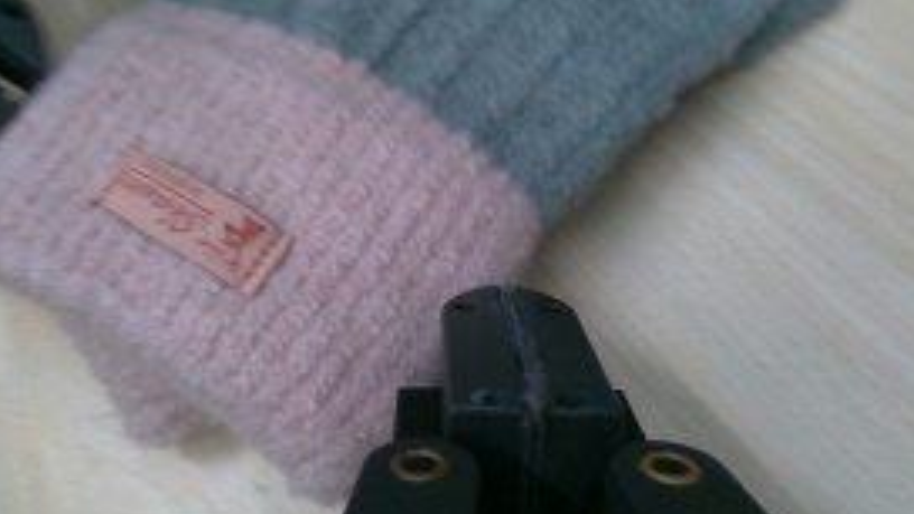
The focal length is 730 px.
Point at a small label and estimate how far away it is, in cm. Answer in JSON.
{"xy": [166, 199], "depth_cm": 10.9}
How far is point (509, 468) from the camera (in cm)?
7.5
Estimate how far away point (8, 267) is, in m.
0.107
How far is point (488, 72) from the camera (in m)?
0.124
